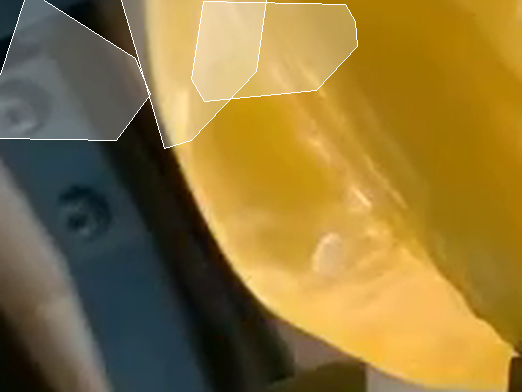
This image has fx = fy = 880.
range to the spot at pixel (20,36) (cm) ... 14
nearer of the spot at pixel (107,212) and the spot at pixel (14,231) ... spot at pixel (107,212)
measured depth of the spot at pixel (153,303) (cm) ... 15
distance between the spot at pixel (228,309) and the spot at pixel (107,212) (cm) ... 3
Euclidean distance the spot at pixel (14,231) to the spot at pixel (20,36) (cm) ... 4
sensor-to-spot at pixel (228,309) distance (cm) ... 16
